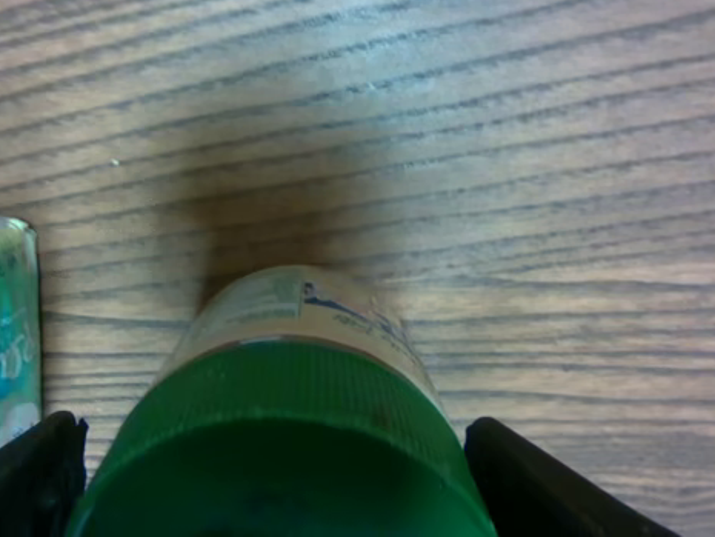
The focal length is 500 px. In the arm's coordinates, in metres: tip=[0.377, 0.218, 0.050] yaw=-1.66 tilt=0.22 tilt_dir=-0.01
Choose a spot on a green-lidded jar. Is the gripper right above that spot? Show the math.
Green-lidded jar: at (286, 437)
Going straight down, the gripper lands at: (291, 336)
Offset right in the picture: about 0.000 m
Offset up in the picture: about 0.018 m (measured in the arm's xy plane; from this camera angle, the point appears below the landing spot)
Picture right, in the arm's axes = (cos(yaw), sin(yaw)) = (cos(-1.66), sin(-1.66)) = (-0.089, -0.996)
Picture up, in the arm's axes = (-sin(yaw), cos(yaw)) = (0.996, -0.089)
Move = offset right * picture right + offset up * picture up = 0.000 * (-0.089, -0.996) + 0.018 * (0.996, -0.089) = (0.018, -0.002) m
New position = tip + move = (0.377, 0.218) + (0.018, -0.002) = (0.395, 0.216) m
Length of the move = sqrt(0.018^2 + (-0.002)^2) = 0.018 m
Lined up (within 0.02 m)? 0.018 < 0.02, so yes
